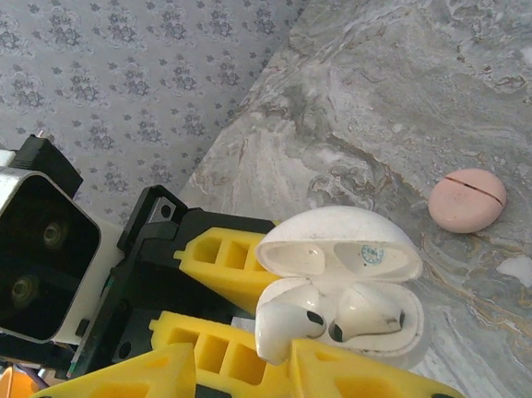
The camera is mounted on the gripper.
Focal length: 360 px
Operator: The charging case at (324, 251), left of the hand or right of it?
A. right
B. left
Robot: A. right
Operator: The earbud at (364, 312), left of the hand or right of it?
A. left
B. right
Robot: B. right
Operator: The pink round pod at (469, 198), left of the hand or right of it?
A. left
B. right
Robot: B. right
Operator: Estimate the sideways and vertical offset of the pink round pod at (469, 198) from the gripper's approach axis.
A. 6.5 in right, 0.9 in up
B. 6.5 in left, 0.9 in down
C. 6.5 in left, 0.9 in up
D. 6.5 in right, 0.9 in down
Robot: D. 6.5 in right, 0.9 in down
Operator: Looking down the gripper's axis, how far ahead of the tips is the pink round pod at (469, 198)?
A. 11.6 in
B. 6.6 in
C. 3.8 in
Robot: B. 6.6 in
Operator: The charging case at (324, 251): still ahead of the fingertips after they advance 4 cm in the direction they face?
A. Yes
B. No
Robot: B. No
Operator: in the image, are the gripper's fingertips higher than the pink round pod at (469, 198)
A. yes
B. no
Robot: B. no
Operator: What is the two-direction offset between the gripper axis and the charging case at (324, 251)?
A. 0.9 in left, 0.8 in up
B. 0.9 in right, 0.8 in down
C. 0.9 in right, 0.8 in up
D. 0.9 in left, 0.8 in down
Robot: C. 0.9 in right, 0.8 in up
